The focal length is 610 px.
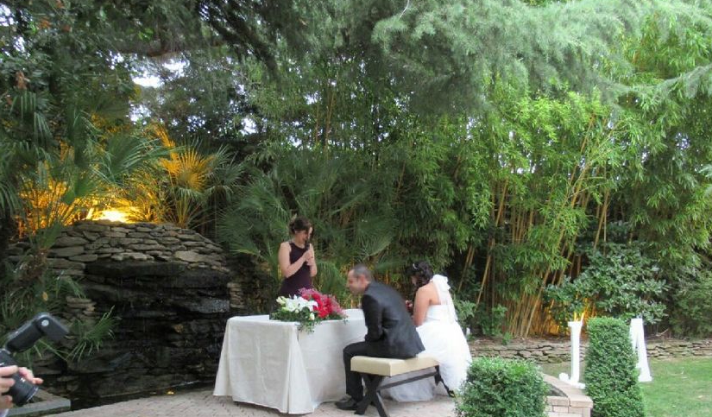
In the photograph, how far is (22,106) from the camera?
4326 millimetres

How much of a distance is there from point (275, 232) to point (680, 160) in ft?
19.2

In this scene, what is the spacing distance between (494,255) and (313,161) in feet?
9.87

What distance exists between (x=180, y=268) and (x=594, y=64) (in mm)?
5579

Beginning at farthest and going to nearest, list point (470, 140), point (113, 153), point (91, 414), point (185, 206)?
1. point (185, 206)
2. point (470, 140)
3. point (113, 153)
4. point (91, 414)

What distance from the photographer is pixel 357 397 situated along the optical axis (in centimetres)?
453

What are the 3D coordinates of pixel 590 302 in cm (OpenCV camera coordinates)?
(360, 145, 929)

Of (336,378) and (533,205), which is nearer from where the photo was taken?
(336,378)

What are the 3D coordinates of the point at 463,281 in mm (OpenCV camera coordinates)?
(1546, 1049, 8744)

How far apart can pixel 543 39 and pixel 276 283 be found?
176 inches

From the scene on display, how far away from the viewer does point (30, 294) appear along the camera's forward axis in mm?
5424

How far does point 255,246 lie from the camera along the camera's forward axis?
7504mm

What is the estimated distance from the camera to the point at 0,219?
5.56m

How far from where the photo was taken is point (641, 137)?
312 inches

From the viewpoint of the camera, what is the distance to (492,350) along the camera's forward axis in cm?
811

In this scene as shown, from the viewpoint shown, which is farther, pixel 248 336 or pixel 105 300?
pixel 105 300

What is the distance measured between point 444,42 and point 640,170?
14.1 feet

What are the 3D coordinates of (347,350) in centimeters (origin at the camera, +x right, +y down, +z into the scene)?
(-7, 108, 459)

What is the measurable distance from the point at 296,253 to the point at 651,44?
6313 mm

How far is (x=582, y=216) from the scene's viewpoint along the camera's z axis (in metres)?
8.15

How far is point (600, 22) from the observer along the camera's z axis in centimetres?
536

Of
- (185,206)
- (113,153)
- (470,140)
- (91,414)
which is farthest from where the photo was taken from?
(185,206)

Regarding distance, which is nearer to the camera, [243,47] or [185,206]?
[243,47]
